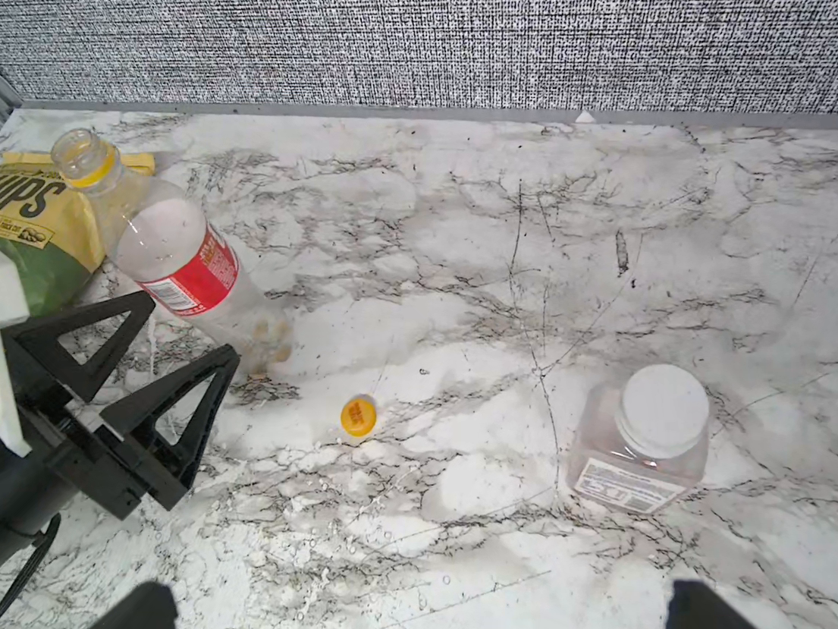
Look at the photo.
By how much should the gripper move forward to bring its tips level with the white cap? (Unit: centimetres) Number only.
14
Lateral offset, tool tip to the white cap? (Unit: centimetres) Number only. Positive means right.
+11
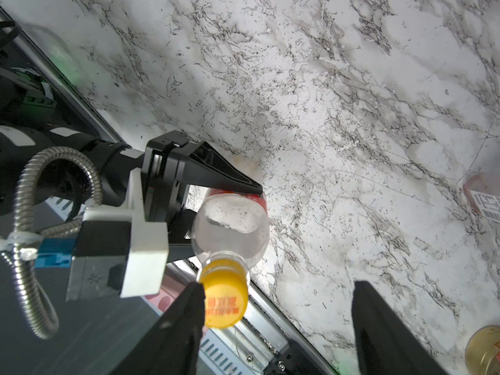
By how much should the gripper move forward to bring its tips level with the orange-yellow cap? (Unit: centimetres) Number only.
4
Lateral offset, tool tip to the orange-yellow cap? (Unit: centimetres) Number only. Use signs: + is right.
-3
